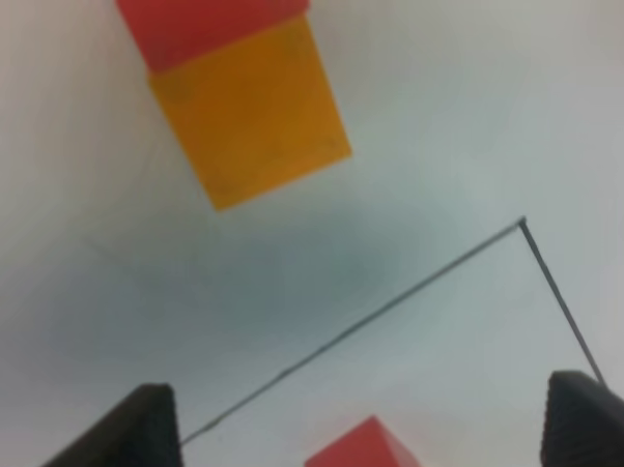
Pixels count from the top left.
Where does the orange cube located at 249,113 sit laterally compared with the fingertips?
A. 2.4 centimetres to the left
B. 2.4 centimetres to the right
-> A
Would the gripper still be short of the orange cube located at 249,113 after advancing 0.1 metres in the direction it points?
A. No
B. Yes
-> A
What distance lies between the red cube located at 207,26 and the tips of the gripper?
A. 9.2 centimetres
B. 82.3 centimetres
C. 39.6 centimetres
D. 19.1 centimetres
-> A
